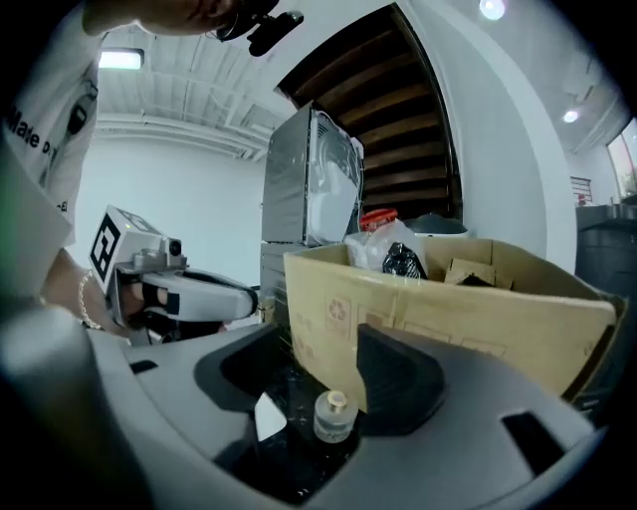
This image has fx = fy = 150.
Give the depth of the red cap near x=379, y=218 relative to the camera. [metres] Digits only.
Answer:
0.40
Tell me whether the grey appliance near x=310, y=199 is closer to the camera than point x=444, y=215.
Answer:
Yep.
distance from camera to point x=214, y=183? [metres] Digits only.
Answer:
1.91
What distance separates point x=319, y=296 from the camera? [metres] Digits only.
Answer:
0.25
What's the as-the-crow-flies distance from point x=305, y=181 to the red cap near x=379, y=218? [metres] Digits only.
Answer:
0.47
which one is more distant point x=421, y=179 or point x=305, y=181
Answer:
point x=421, y=179
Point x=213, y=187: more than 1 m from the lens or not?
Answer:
Yep.
